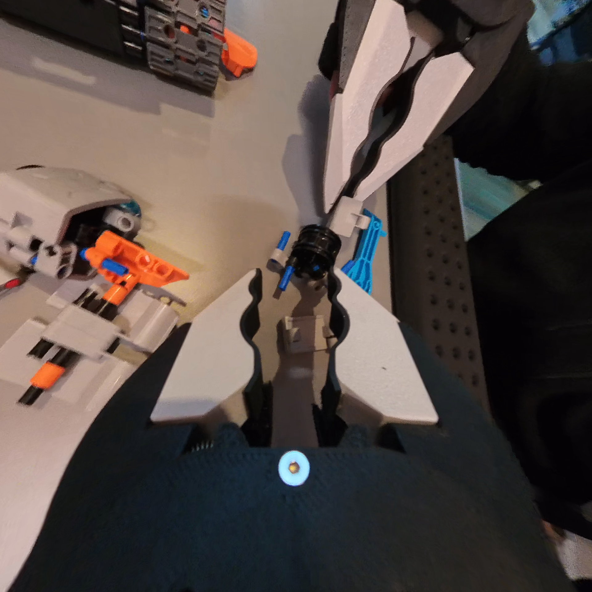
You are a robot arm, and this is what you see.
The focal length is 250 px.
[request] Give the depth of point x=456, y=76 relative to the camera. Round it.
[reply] Around 13 cm.
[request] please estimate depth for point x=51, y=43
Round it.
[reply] Estimated at 14 cm.
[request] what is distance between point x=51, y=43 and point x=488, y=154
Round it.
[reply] 44 cm or so.
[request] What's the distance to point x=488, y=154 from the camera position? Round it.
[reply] I'd estimate 33 cm.
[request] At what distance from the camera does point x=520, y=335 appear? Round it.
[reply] The camera is 26 cm from point x=520, y=335.
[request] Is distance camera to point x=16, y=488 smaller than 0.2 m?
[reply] yes
